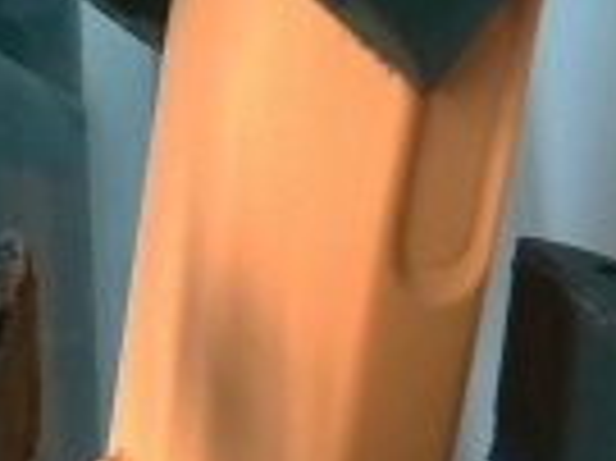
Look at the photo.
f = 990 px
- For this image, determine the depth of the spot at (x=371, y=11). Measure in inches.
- 2.6 in
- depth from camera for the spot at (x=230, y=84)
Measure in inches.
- 4.4 in
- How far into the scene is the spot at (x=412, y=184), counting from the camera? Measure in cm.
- 7.7 cm
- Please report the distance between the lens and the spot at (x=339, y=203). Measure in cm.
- 8.5 cm
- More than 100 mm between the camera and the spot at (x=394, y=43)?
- no
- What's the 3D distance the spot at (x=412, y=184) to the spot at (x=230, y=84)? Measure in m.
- 0.042 m
